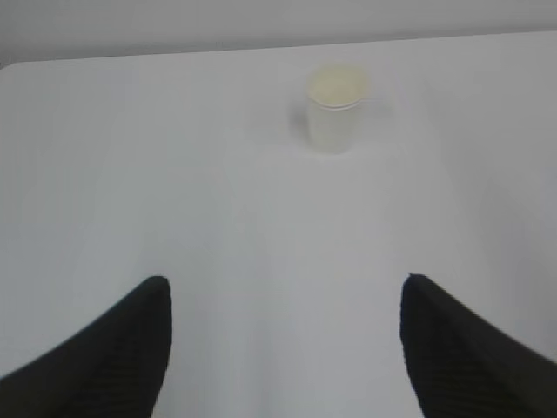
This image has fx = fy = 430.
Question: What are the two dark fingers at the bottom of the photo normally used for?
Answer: They are used to grasp and hold objects.

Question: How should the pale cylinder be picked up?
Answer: Gently, by its sides

Question: Hey, which is nearer the camera, the spot at (305, 160) or the spot at (515, 253)?
Answer: In the comparison between the spot at (305, 160) and the spot at (515, 253), the closer to the camera is the spot at (515, 253).

Question: Can you tell how far the spot near (334, 110) is from the camera (millimetres)? A rough figure will do.
Answer: As far as I can tell, the spot near (334, 110) is 441 millimetres from the camera.

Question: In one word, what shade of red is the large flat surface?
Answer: White

Question: which is nearer, the spot at (67, 358) or the spot at (474, 65)
Answer: Depth-wise, of the spot at (67, 358) and the spot at (474, 65), the nearer is the spot at (67, 358).

Question: Say the depth of the spot at (85, 168). Use millimetres. A rough figure will do.
Answer: Relative to the camera, the spot at (85, 168) sits at a depth of 502 millimetres.

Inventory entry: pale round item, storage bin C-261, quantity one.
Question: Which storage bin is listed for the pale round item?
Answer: The pale round item is listed in storage bin C-261.

